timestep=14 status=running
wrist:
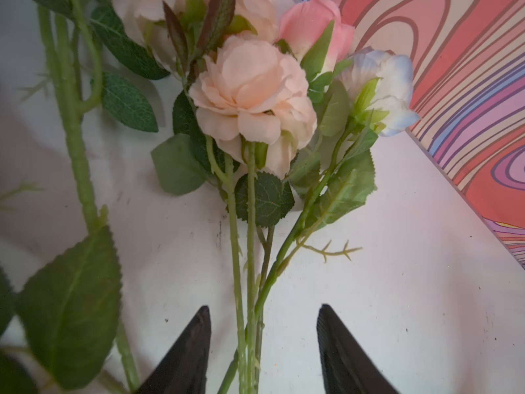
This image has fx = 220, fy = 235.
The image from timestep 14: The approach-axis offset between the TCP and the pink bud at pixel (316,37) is 122 millimetres.
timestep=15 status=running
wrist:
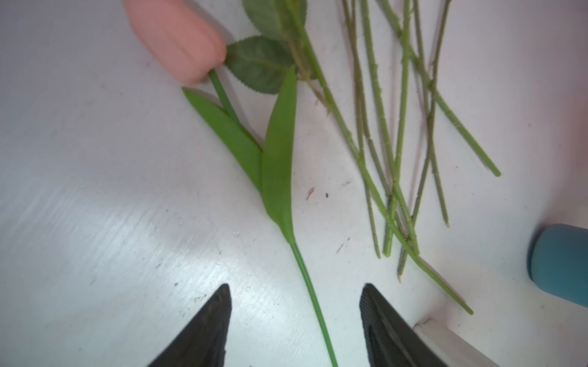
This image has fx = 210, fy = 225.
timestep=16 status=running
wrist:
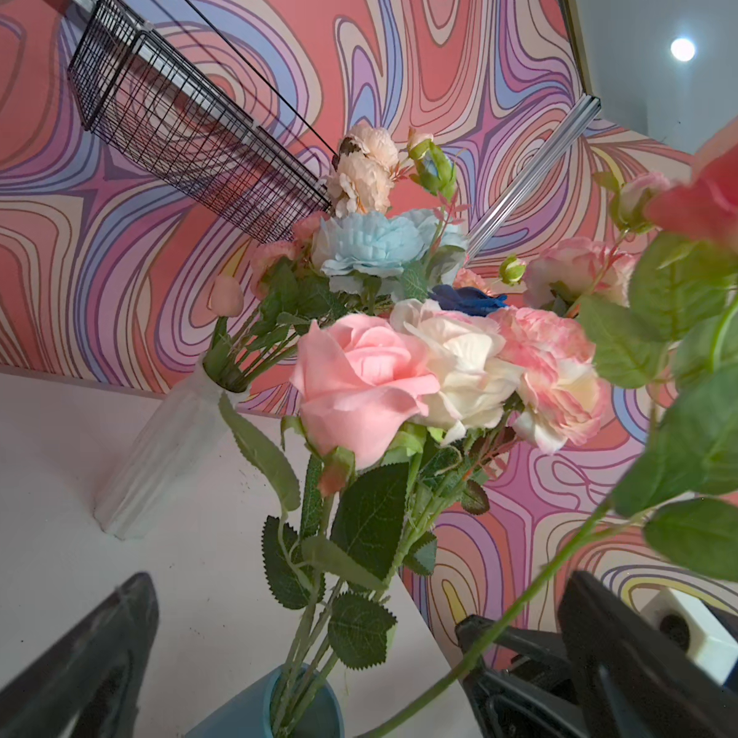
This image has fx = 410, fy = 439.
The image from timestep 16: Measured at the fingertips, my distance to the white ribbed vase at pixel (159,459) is 445 millimetres.
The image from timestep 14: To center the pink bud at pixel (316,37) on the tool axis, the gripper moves 37 millimetres right and 110 millimetres up.
